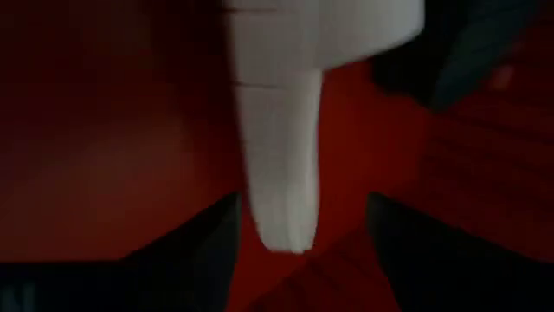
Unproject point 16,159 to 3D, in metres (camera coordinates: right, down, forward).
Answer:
(-0.118, 0.001, 0.125)

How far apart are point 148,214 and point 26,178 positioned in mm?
63

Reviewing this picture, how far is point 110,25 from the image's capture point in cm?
12.7

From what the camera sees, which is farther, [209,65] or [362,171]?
[362,171]

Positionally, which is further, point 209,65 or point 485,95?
point 485,95

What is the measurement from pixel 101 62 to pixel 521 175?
0.33 meters

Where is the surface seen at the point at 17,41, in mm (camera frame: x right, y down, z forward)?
(-104, -47, 111)

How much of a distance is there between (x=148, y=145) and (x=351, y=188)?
0.657 feet

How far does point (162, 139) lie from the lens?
0.531 feet

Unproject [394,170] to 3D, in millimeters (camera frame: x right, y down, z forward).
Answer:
(133, 14, 322)

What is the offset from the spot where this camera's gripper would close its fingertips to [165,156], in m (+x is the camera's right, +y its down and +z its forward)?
(-0.078, -0.020, 0.058)

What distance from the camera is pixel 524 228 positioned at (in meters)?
0.26

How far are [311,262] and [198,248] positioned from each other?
270 mm

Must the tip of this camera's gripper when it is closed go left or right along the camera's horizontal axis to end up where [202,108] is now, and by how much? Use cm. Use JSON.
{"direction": "left", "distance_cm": 5.6}

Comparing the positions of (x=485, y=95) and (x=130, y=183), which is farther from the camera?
(x=485, y=95)

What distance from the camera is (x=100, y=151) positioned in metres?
0.14

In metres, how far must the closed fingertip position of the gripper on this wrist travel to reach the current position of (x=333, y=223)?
0.20

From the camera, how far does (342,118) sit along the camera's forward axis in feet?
0.77

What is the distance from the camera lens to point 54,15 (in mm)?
115

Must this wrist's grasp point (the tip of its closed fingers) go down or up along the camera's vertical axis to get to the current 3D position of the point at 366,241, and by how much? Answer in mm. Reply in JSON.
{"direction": "down", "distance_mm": 77}

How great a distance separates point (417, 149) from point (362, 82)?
155 millimetres

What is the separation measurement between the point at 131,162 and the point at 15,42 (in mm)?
70

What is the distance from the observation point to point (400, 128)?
294 millimetres

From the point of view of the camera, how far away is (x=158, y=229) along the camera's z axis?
0.18 meters

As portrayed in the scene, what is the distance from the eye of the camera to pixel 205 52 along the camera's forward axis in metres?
0.16
